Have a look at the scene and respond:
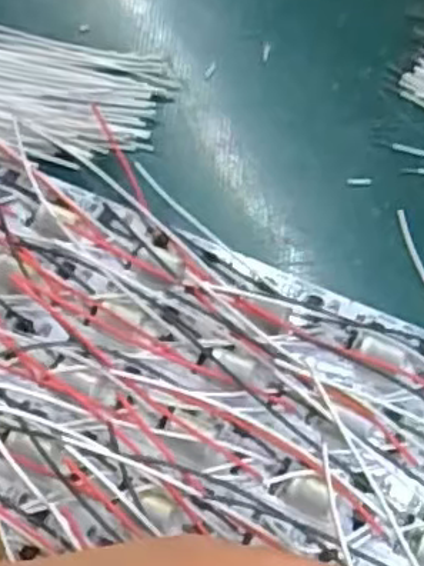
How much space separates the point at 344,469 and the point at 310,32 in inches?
6.86

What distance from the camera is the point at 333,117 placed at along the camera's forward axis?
0.987ft

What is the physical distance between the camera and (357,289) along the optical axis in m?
0.258

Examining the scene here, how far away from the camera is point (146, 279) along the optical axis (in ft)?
0.841

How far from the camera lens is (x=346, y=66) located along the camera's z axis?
1.030 ft

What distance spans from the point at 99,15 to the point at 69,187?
8.2cm

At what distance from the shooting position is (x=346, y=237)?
26.7 centimetres

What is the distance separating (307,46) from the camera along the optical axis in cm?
31.9

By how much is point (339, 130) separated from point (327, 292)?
0.226ft

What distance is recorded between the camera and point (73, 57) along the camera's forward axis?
1.040 ft

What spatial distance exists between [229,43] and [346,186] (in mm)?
77

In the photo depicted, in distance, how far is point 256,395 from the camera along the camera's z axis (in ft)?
0.761

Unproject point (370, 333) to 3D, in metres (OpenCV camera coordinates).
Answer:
(0.045, 0.014, 0.242)

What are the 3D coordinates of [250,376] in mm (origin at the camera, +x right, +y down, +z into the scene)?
(11, 26, 235)

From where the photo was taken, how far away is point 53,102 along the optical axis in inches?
11.88

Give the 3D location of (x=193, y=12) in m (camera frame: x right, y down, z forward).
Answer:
(-0.006, -0.098, 0.331)
